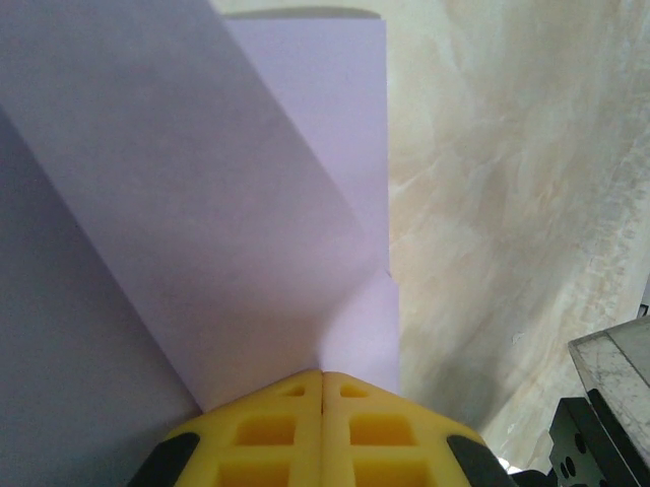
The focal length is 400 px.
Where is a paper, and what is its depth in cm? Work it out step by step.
Position in the image: (242, 258)
Edges: (105, 261), (322, 118)
Apparent span = sqrt((322 - 105)^2 + (261 - 118)^2) = 260 px
Actual span: about 4.5 cm
Distance = focal length * actual span / apparent span = 400 * 4.5 / 260 = 6.9 cm
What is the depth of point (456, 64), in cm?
10.1
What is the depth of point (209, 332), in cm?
7.0
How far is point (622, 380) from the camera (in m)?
0.093
